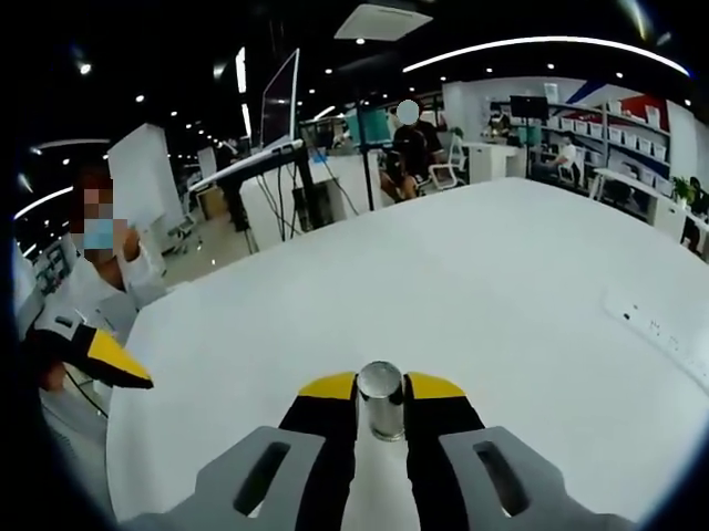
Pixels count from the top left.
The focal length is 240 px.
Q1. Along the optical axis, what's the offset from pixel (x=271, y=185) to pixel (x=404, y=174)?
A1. 37.8 cm

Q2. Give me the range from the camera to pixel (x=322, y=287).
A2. 27.6 cm

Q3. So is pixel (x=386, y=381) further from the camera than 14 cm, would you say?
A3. no

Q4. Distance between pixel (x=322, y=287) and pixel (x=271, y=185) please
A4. 166.1 cm

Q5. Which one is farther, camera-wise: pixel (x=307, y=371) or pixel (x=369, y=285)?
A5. pixel (x=369, y=285)

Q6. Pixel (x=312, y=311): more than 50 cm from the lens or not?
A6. no

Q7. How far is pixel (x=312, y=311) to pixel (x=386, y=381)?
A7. 15.6 cm

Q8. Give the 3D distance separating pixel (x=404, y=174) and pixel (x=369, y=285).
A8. 197.7 cm

